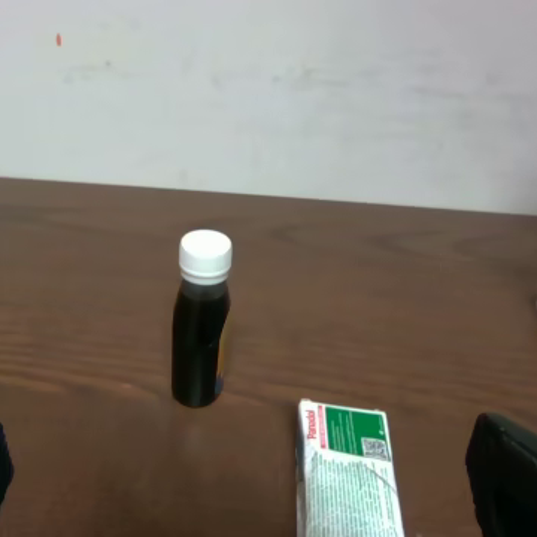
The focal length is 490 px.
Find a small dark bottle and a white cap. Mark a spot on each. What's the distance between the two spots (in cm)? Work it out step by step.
Small dark bottle: pixel (202, 308), depth ~ 28.0 cm
White cap: pixel (205, 245), depth ~ 27.0 cm
Difference in the image plane ~ 3.6 cm
Depth difference = 28.0 - 27.0 = 1.0 cm
Straight-line distance = sqrt(difference in the image plane**2 + depth difference**2) = sqrt(3.6**2 + 1.0**2) = 3.7 cm
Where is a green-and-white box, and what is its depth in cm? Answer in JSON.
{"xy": [348, 498], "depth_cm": 23.3}
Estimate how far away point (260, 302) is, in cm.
42.5
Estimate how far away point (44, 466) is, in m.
0.274
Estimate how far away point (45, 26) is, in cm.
52.9
